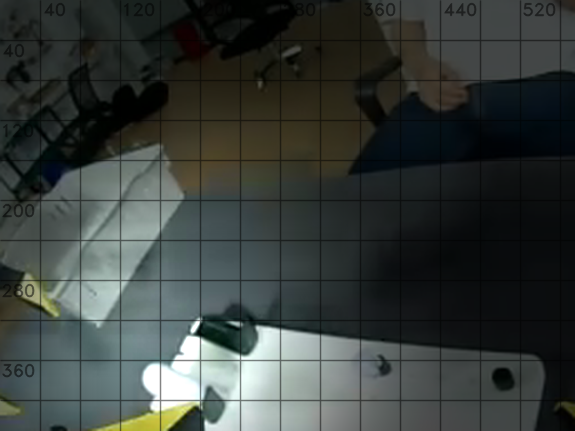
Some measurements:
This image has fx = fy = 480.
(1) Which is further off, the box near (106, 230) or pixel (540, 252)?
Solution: Of the box near (106, 230) and pixel (540, 252), the more remote from the camera is the box near (106, 230).
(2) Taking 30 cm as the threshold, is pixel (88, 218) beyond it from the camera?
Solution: Yep.
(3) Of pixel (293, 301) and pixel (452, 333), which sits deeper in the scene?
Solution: Of the two, pixel (293, 301) and pixel (452, 333), the farther is pixel (293, 301).
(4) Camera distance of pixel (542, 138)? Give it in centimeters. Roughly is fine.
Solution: The depth of pixel (542, 138) is 72 cm.
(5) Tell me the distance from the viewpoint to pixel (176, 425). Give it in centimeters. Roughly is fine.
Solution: In camera coordinates, pixel (176, 425) has a depth of 10 cm.
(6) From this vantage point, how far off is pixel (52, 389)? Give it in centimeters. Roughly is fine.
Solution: The camera sees pixel (52, 389) at a depth of 51 cm.
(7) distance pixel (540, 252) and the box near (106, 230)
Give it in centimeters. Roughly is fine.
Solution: A straight line from pixel (540, 252) to the box near (106, 230) would be 47 cm long.
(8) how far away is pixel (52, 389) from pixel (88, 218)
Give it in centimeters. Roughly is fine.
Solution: The distance from pixel (88, 218) to pixel (52, 389) is 37 cm.
